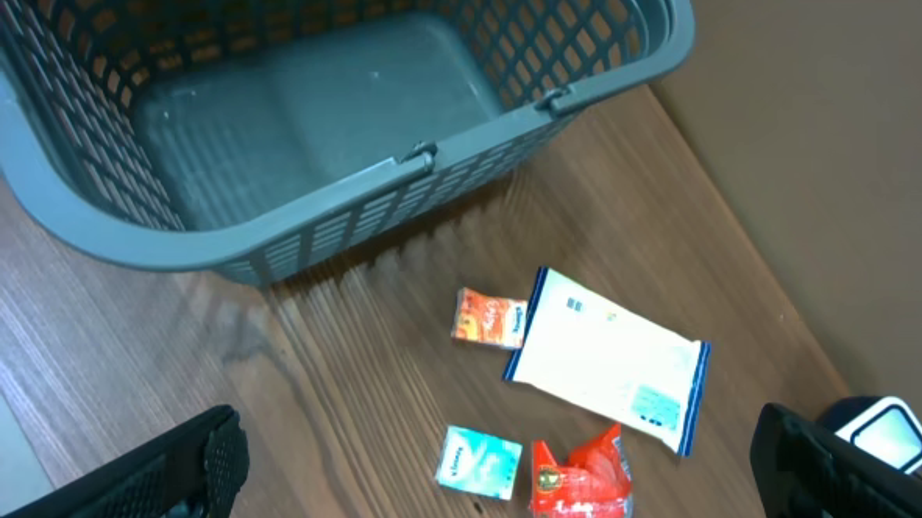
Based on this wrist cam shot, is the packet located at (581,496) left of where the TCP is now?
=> no
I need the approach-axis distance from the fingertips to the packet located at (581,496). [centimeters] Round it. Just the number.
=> 26
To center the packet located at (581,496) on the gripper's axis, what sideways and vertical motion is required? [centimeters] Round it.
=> right 8, down 35
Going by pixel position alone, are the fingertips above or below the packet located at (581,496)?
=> above
